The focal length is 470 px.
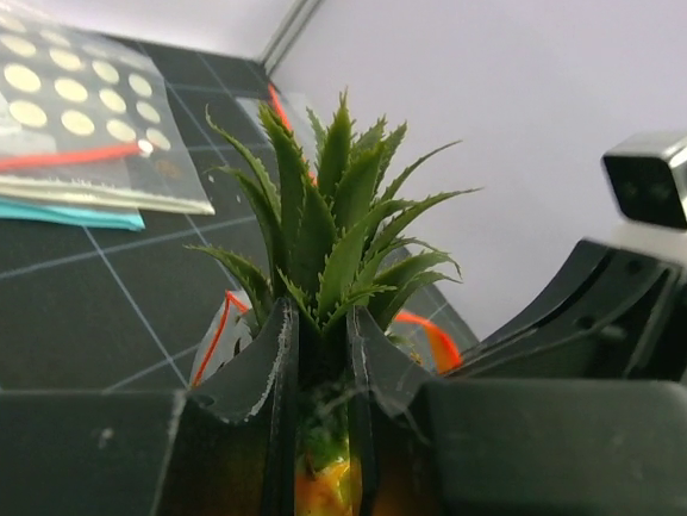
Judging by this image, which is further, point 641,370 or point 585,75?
point 585,75

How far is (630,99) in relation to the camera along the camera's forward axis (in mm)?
585

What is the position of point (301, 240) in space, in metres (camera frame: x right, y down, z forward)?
(-0.012, -0.005, 0.133)

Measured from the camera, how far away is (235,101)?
2.187 ft

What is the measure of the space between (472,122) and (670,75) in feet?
0.793

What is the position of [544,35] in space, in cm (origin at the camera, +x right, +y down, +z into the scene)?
(26.7, -29.5, 62.0)

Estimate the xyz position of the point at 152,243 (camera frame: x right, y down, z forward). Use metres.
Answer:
(-0.173, -0.013, 0.419)

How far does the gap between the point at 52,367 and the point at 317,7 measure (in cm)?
70.7

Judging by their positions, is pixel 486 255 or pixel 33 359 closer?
pixel 33 359

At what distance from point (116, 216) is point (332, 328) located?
0.341 m

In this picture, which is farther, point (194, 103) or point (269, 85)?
point (269, 85)

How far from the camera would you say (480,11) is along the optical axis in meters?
0.656

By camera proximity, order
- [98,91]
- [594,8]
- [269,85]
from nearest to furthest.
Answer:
[98,91] < [594,8] < [269,85]

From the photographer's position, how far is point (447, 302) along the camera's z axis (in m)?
0.718

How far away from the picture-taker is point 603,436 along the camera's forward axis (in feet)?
0.107

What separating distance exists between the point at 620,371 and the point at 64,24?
630mm

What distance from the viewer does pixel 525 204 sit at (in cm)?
67.7

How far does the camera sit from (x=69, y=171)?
1.311ft

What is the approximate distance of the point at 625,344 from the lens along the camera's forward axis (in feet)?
0.652

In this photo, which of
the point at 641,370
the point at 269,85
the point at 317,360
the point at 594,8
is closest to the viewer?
the point at 317,360

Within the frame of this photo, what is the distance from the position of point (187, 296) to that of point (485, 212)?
0.474 metres

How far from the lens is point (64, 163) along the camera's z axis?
402 millimetres

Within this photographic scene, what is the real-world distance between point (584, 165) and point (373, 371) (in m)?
0.641
